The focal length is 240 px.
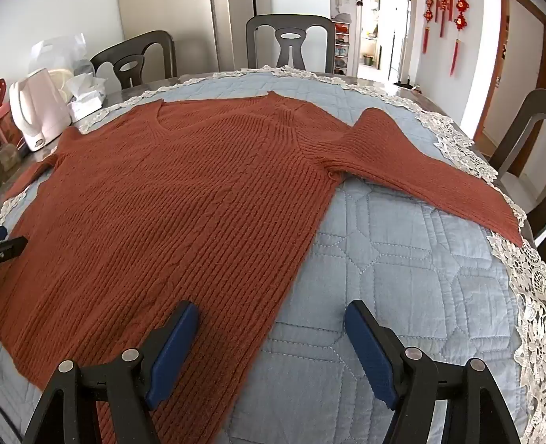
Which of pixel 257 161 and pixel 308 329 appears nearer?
pixel 308 329

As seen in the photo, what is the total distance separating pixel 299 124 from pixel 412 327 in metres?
0.21

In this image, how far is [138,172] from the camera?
19.9cm

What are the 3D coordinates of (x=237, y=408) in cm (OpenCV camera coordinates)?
(-1.6, 8.2, 8.4)

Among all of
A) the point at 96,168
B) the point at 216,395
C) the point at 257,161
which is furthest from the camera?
the point at 96,168

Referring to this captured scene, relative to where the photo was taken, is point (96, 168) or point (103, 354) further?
point (96, 168)

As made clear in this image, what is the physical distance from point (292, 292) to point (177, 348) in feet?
0.22

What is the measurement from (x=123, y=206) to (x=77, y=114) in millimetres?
564

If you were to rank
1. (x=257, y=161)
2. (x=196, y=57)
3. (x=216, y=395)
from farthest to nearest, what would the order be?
(x=196, y=57) → (x=257, y=161) → (x=216, y=395)

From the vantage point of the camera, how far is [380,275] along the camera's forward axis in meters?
0.13

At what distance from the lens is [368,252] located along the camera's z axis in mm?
141

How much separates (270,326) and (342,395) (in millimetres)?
49

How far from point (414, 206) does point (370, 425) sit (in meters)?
0.15

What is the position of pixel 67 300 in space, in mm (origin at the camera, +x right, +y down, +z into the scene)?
(-133, 47, 109)

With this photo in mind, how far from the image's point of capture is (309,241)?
0.14 m

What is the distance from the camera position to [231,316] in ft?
0.36

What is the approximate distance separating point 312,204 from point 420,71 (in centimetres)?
349.8

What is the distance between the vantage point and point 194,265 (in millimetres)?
129

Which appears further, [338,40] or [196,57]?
[338,40]

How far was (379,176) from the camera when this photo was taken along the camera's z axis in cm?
16.5

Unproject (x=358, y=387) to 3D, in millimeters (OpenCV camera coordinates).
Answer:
(40, 75, 88)

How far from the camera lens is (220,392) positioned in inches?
3.35

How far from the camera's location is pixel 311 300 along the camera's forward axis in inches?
4.75
